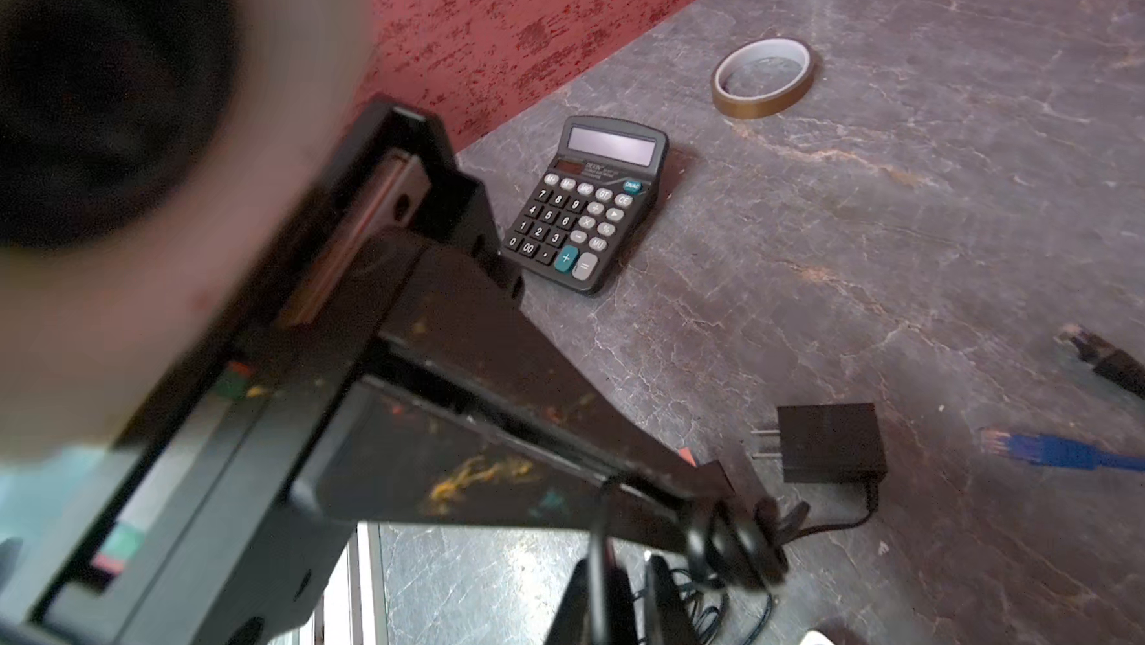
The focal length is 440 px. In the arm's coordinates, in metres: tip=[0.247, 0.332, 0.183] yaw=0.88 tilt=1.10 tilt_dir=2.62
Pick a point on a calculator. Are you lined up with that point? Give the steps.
Calculator: at (592, 199)
Spot straight below the gripper: (712, 625)
Error right in the picture ≈ -0.059 m
Error up in the picture ≈ 0.299 m
Picture right, in the arm's axes = (cos(yaw), sin(yaw)) = (cos(0.88), sin(0.88)) = (0.637, 0.771)
Picture up, in the arm's axes = (-sin(yaw), cos(yaw)) = (-0.771, 0.637)
Move = error right × picture right + error up × picture up = -0.059 × (0.637, 0.771) + 0.299 × (-0.771, 0.637) = (-0.268, 0.145) m
New position = tip + move = (0.247, 0.332) + (-0.268, 0.145) = (-0.021, 0.477) m
Distance to move = √((-0.268)² + 0.145²) = 0.305 m
Lined up (within 0.02 m)? 0.305 ≥ 0.02, so no
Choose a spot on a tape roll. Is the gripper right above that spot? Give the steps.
Tape roll: at (744, 107)
Spot straight below the gripper: (712, 625)
Error right in the picture ≈ 0.083 m
Error up in the picture ≈ 0.372 m
Picture right, in the arm's axes = (cos(yaw), sin(yaw)) = (cos(0.88), sin(0.88)) = (0.637, 0.771)
Picture up, in the arm's axes = (-sin(yaw), cos(yaw)) = (-0.771, 0.637)
Move = error right × picture right + error up × picture up = 0.083 × (0.637, 0.771) + 0.372 × (-0.771, 0.637) = (-0.234, 0.301) m
New position = tip + move = (0.247, 0.332) + (-0.234, 0.301) = (0.013, 0.633) m
Distance to move = √((-0.234)² + 0.301²) = 0.381 m
Lined up (within 0.02 m)? 0.381 ≥ 0.02, so no
